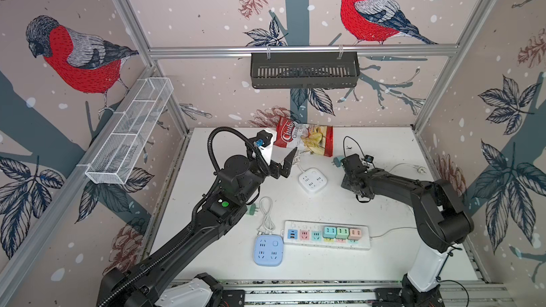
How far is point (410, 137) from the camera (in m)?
1.194
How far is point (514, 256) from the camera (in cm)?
72.4
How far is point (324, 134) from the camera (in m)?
1.159
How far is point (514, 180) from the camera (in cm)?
71.1
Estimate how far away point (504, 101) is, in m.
0.732
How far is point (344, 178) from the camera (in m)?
0.935
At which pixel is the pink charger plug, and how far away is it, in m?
(355, 234), 0.818 m
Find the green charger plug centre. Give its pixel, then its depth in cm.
(342, 233), 82.0 cm
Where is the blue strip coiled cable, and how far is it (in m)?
(268, 225), 0.903 m
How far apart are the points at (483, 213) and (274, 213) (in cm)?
73.7
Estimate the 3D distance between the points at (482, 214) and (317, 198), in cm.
57.4
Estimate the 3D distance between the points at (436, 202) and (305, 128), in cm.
71.1
